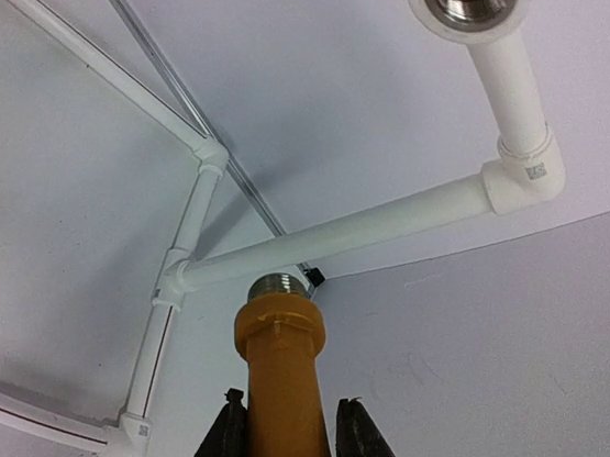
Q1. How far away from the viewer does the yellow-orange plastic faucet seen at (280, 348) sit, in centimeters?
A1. It's 9.2 cm away.

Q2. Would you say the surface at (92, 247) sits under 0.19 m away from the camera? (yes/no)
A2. No

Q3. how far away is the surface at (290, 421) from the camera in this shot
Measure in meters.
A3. 0.076 m.

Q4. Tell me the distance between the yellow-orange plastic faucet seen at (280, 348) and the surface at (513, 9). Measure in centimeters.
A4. Roughly 11.6 cm in a straight line.

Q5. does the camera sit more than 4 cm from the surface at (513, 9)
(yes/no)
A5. Yes

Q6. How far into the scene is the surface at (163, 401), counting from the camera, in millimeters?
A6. Approximately 372 mm.

